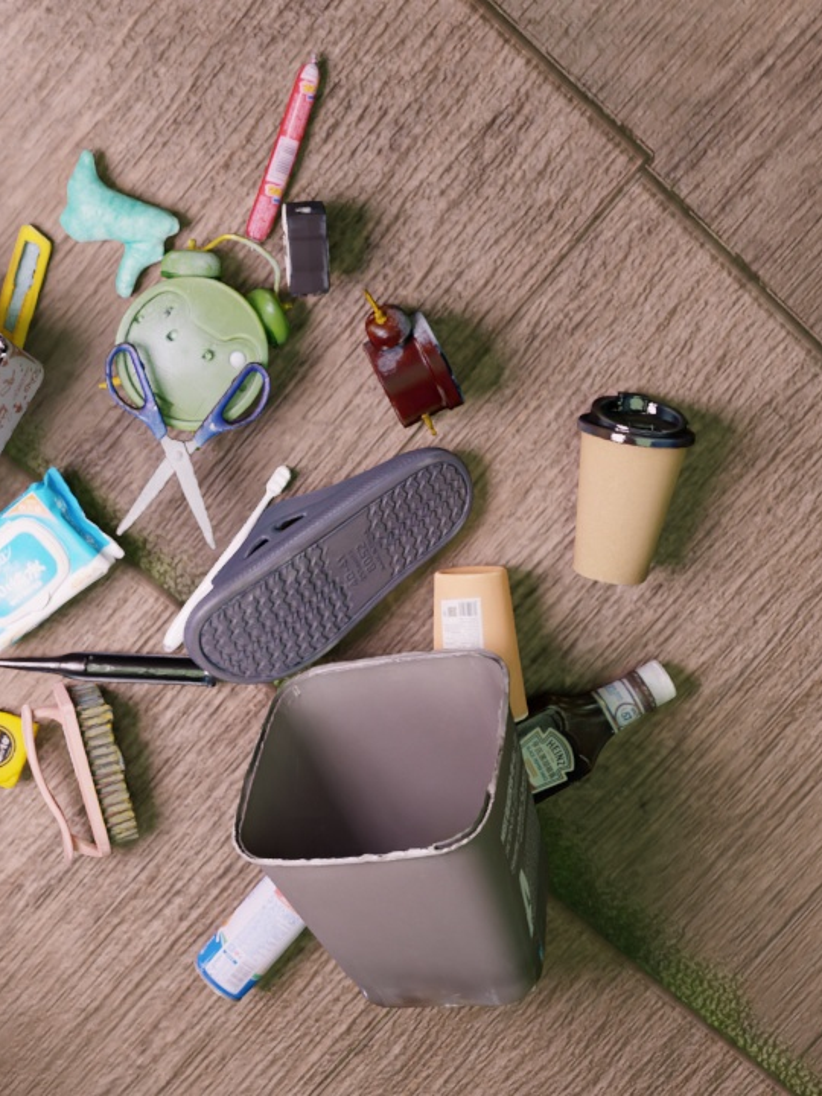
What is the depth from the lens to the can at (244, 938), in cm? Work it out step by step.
Opposite edges: (286, 900), (209, 986)
Real size across the line of sight ≈ 9.6 cm
Apparent size = √((286 − 209)² + (986 − 900)²) = 115 px
Focal length ≈ 1400 px
Distance = focal length × real size ÷ apparent size = 1400 × 9.6 ÷ 115 = 116.9 cm
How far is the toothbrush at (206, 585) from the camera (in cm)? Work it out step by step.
Opposite edges: (287, 465), (165, 651)
Real size across the line of sight ≈ 18.0 cm
Apparent size = √((287 − 165)² + (651 − 465)²) = 222 px
Distance = focal length × real size ÷ apparent size = 1400 × 18.0 ÷ 222 = 113.5 cm
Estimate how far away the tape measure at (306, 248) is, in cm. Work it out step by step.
Opposite edges: (303, 201), (310, 296)
Real size across the line of sight ≈ 7.3 cm
Apparent size = √((310 − 303)² + (296 − 201)²) = 95 px
Distance = focal length × real size ÷ apparent size = 1400 × 7.3 ÷ 95 = 107.6 cm
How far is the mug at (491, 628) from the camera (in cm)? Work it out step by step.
Opposite edges: (493, 565), (515, 719)
Real size across the line of sight ≈ 12.7 cm
Apparent size = √((515 − 493)² + (719 − 565)²) = 156 px
Distance = focal length × real size ÷ apparent size = 1400 × 12.7 ÷ 156 = 114.0 cm
